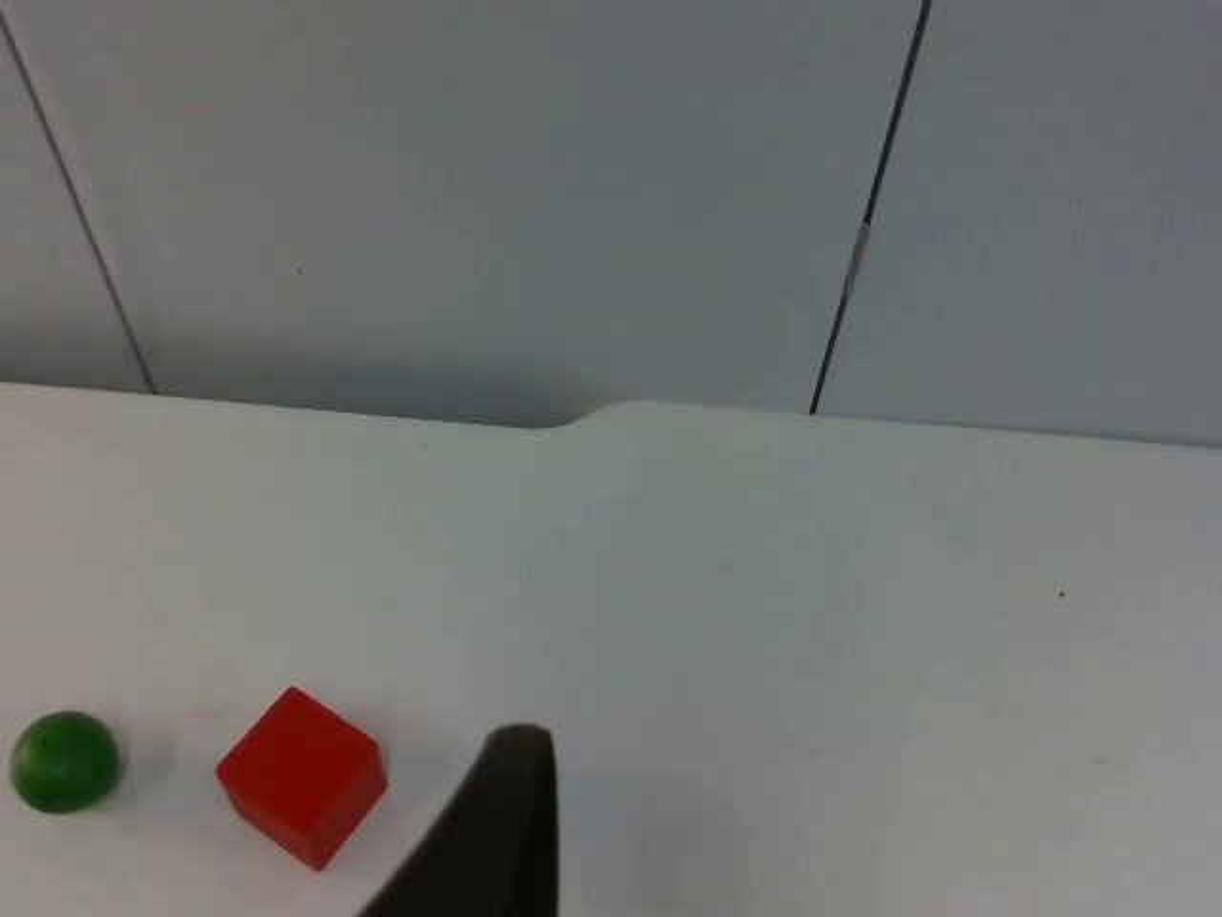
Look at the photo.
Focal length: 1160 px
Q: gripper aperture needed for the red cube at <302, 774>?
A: 62 mm
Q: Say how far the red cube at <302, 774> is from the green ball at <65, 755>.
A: 104 mm
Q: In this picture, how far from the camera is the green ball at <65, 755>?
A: 498 mm
